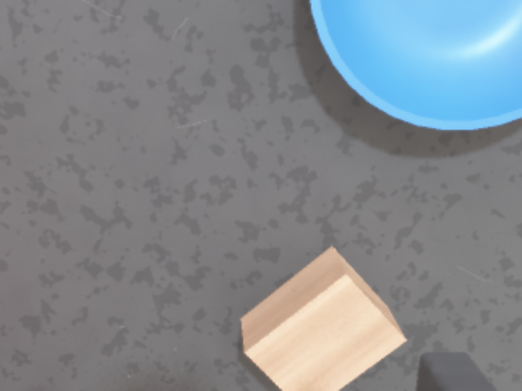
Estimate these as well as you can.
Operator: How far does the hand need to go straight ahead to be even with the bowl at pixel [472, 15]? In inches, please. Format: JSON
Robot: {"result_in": 5}
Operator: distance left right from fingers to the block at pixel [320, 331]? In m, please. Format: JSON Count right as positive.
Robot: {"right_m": 0.05}
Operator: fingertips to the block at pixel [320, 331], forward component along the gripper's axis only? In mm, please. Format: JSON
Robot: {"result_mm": 115}
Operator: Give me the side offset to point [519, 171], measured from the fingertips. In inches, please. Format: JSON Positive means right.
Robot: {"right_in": 5}
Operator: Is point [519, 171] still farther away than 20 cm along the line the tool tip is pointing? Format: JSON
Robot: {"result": false}
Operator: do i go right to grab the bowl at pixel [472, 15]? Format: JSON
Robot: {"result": true}
